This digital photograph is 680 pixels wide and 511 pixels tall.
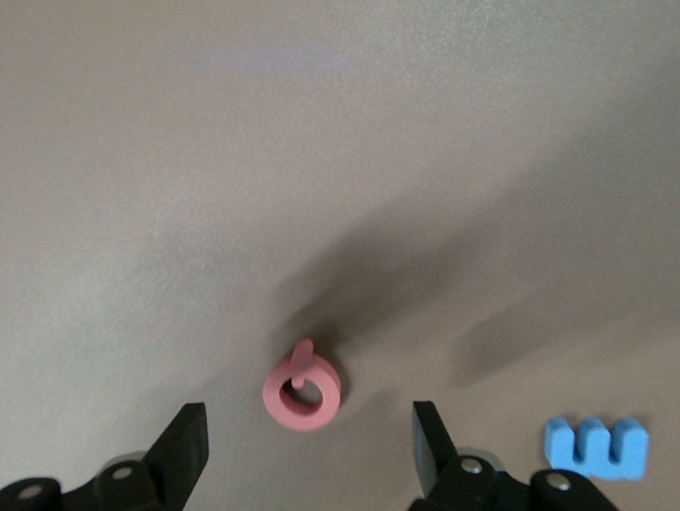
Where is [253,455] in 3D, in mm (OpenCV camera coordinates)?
(-40, 92, 197)

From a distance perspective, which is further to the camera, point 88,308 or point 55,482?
point 88,308

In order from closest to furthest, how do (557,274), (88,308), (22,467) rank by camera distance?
1. (557,274)
2. (88,308)
3. (22,467)

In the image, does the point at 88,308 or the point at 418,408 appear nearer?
the point at 418,408

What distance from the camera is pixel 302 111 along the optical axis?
157 millimetres

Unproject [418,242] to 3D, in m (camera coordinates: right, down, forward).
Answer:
(0.030, -0.005, 0.165)

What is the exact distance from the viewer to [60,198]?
174mm

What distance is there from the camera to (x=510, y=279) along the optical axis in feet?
0.541

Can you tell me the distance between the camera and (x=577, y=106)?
0.485ft

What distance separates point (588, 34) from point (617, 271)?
3.31 inches

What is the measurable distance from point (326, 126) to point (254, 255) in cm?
5.8

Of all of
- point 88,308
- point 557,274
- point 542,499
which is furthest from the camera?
point 88,308

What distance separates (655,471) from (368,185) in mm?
171

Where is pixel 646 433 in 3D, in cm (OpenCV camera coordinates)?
(12.1, 7.1, 16.8)

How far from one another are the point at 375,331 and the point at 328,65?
0.103 m

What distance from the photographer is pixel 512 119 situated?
0.151 metres

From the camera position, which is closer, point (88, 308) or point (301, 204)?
point (301, 204)

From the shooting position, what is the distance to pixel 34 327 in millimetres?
191

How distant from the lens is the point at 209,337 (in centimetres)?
18.4

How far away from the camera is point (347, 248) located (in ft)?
0.552

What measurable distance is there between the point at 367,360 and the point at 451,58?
4.71 inches

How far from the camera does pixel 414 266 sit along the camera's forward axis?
167 millimetres

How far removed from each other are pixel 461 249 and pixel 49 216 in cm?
16.9
